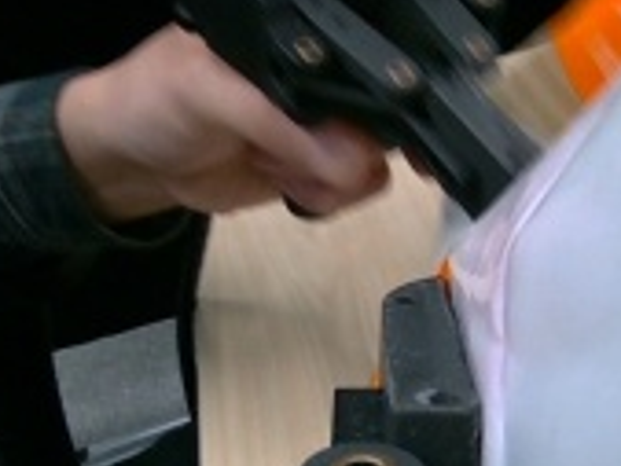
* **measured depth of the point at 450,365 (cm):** 8.5
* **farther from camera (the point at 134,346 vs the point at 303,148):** point at 134,346
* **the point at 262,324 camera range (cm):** 38.8
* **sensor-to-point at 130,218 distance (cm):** 33.1
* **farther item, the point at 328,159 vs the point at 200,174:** point at 200,174
